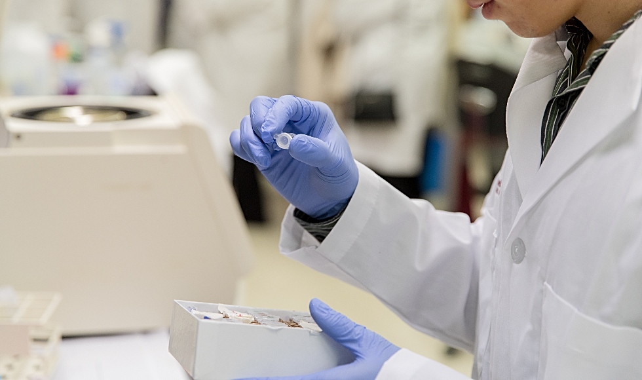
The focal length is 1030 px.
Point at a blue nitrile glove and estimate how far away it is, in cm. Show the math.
Position in the image: (306, 156)
Opposite edges: (251, 105), (348, 200)
Size in the image = √((348 - 251)² + (200 - 105)²) = 136 px
Real size ≈ 13.8 cm
Distance from the camera = focal length · real size / size in the image = 1030 · 13.8 / 136 = 104.5 cm
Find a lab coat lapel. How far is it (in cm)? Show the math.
Position in the image: (532, 105)
Opposite edges: (522, 197), (546, 36)
Size in the image = √((546 - 522)² + (197 - 36)²) = 163 px
Real size ≈ 15.9 cm
Distance from the camera = focal length · real size / size in the image = 1030 · 15.9 / 163 = 100.5 cm
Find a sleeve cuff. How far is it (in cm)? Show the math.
Position in the image: (318, 224)
Opposite edges: (297, 221), (336, 224)
Size in the image = √((336 - 297)² + (224 - 221)²) = 39 px
Real size ≈ 4.1 cm
Distance from the camera = focal length · real size / size in the image = 1030 · 4.1 / 39 = 108.3 cm
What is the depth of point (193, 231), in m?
1.181
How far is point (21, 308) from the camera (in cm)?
104.3
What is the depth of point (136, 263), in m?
1.169
